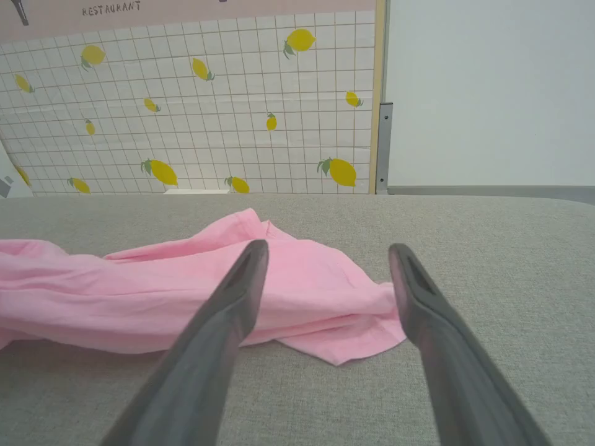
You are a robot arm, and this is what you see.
- Give the depth of the spot at pixel (563,404) relative to the camera.
- Roughly 166 mm.
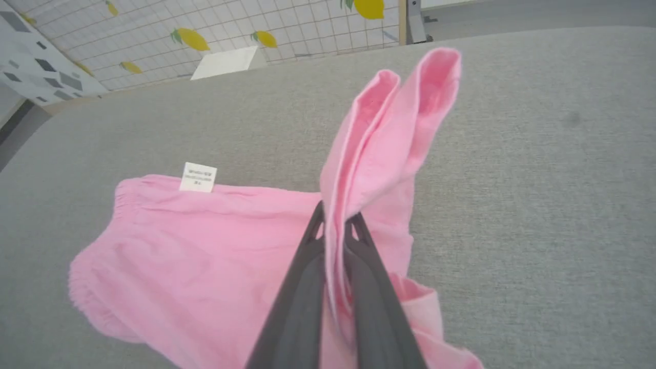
- Give the depth of the spot at pixel (99,86) relative to the camera.
- Roughly 1086 mm.
